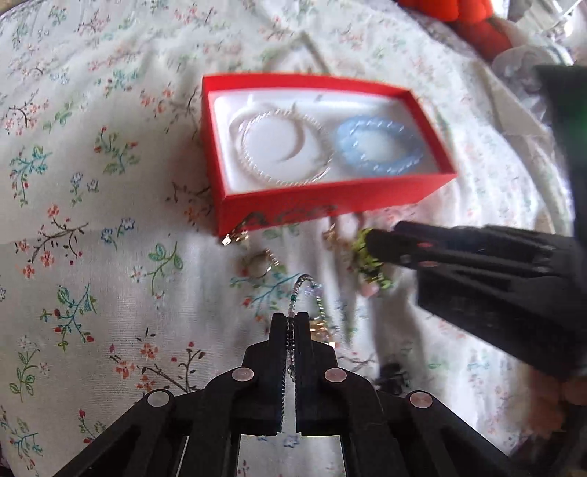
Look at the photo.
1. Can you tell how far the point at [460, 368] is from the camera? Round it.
Roughly 0.18 meters from the viewpoint.
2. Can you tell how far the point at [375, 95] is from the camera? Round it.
Roughly 0.20 meters from the viewpoint.
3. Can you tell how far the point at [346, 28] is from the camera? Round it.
Roughly 0.31 meters from the viewpoint.
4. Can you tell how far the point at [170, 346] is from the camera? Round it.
Roughly 0.14 meters from the viewpoint.
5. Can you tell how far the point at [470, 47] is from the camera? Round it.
Roughly 0.50 meters from the viewpoint.
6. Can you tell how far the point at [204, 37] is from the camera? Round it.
Roughly 0.24 meters from the viewpoint.
